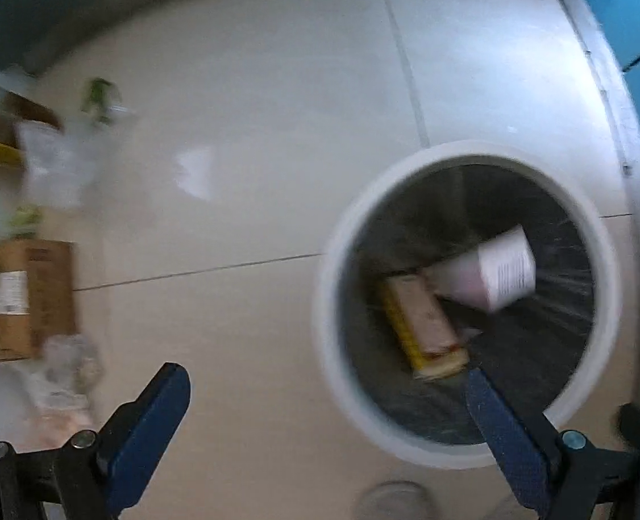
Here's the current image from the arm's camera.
the spot at x=150, y=348 depth estimate	20.2 in
the spot at x=246, y=117 depth estimate	19.4 in
the spot at x=390, y=343 depth estimate	14.5 in
the spot at x=505, y=59 depth estimate	17.3 in
the spot at x=487, y=32 depth estimate	17.4 in
the spot at x=499, y=108 depth estimate	17.5 in
